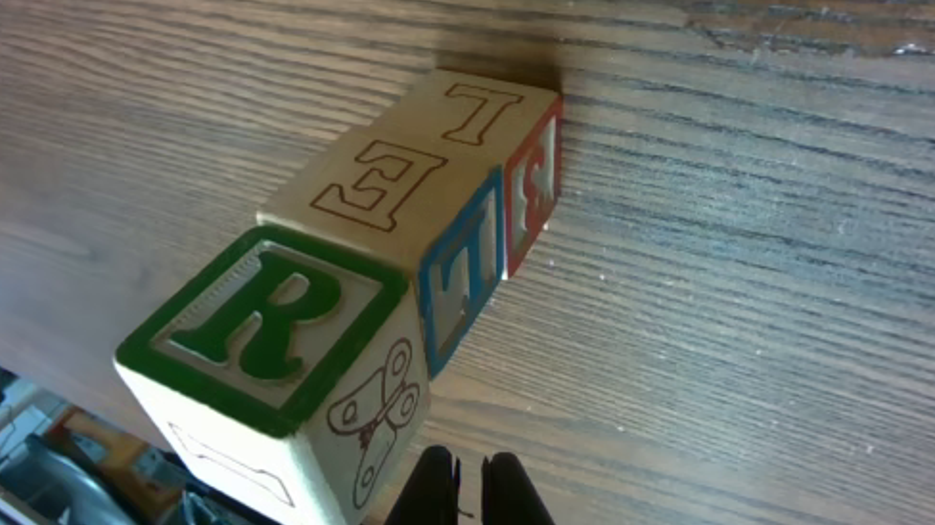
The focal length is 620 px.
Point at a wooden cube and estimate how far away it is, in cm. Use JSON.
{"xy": [273, 368], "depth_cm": 7.9}
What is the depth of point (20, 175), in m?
0.28
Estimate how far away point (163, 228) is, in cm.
25.1
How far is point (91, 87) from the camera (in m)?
0.21
